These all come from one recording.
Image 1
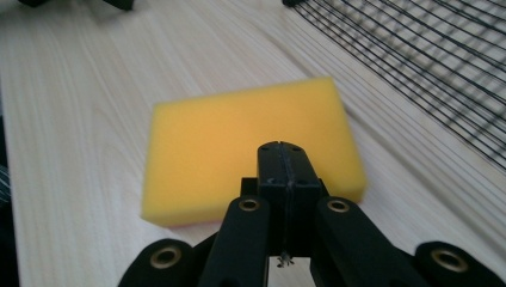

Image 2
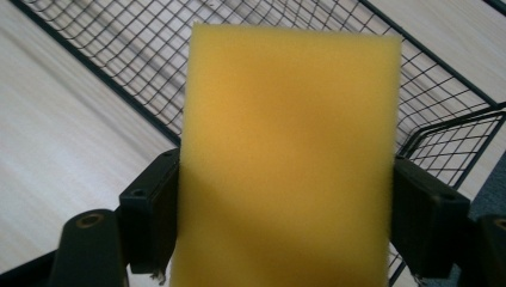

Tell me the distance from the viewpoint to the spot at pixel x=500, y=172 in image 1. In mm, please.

~136 millimeters

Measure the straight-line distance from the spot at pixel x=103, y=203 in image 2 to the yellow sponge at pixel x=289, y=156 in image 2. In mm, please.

~199 millimeters

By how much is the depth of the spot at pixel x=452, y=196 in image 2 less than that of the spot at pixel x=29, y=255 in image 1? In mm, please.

91 millimeters

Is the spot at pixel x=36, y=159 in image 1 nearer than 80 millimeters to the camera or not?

nope

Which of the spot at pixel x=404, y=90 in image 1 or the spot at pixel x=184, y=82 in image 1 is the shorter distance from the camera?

the spot at pixel x=404, y=90 in image 1

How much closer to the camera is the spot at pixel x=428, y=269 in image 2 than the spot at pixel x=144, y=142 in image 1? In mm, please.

116 millimeters

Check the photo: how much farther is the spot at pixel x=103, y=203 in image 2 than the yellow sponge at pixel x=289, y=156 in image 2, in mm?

~138 millimeters

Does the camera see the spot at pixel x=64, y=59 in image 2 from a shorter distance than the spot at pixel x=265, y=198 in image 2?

nope

